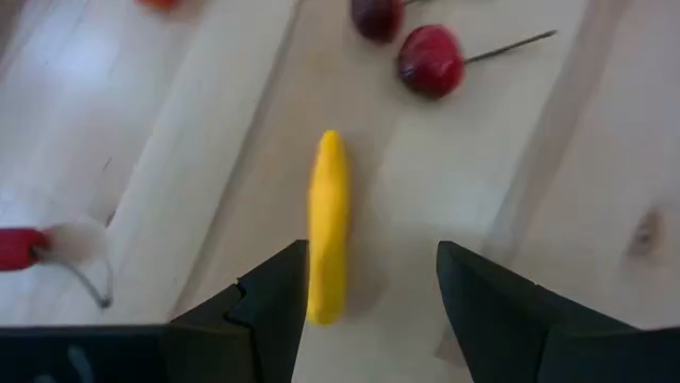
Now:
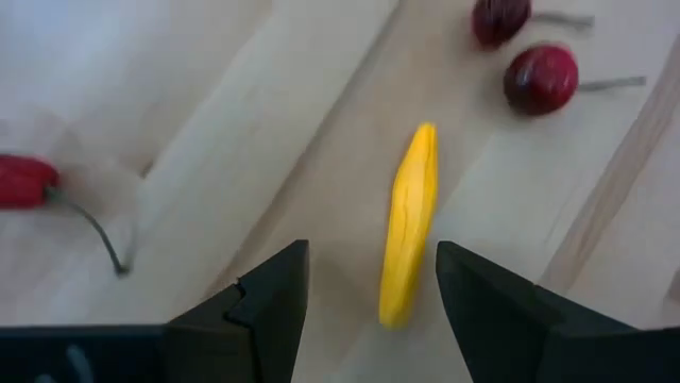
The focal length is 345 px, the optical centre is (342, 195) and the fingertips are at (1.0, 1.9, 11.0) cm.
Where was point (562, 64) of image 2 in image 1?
[441, 46]
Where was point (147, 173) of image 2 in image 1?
[110, 222]
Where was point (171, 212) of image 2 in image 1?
[133, 250]
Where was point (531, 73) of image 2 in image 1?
[415, 61]
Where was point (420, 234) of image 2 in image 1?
[335, 236]
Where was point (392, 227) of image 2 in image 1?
[312, 233]
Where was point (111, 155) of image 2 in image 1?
[80, 212]
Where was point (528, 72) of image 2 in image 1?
[412, 61]
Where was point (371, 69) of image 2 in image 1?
[278, 89]
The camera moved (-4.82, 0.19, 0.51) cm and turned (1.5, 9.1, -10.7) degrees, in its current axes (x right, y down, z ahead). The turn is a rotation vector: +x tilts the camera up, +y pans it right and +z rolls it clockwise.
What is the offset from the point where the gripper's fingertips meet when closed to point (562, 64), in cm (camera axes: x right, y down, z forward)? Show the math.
In image 1: (441, 46)
Lens distortion: small
Without the rotation = (441, 46) rotated by (-1.5, -9.1, 10.7) degrees = (407, 77)
Parallax in x = 407 - 562 = -155 px
Pixels from centre = 407 - 342 = 65 px
Depth = (focal length * move right - pixels from centre * move ahead) / parallax = (345 * (-4.82) - 65 * 0.51) / (-155) = (-1662.9 - 33.15) / (-155) = -1696.05 / (-155) = 10.9 cm
Right of the camera = (x - centre x) * depth / focal length = (562 - 342) * 10.9 / 345 = 7.0 cm
Down from the camera = (y - centre y) * depth / focal length = (64 - 195) * 10.9 / 345 = -4.1 cm
Offset = (right, down, depth) - fingertips = (7.0, -4.1, 10.9) - (1.0, 1.9, 11.0) = (6.0, -6.0, -0.1) cm
Between the fingers? no
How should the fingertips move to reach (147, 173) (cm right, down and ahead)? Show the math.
In image 1: (110, 222)
Lens distortion: small
Without the rotation = (110, 222) rotated by (-1.5, -9.1, 10.7) degrees = (18, 180)
Parallax in x = 18 - 147 = -129 px
Pixels from centre = 18 - 342 = -324 px
Depth = (focal length * move right - pixels from centre * move ahead) / parallax = (345 * (-4.82) - (-324) * 0.51) / (-129) = (-1662.9 - (-165.24)) / (-129) = -1497.66 / (-129) = 11.6 cm
Right of the camera = (x - centre x) * depth / focal length = (147 - 342) * 11.6 / 345 = -6.6 cm
Down from the camera = (y - centre y) * depth / focal length = (173 - 195) * 11.6 / 345 = -0.7 cm
Offset = (right, down, depth) - fingertips = (-6.6, -0.7, 11.6) - (1.0, 1.9, 11.0) = (-7.6, -2.6, 0.6) cm
Between the fingers? no
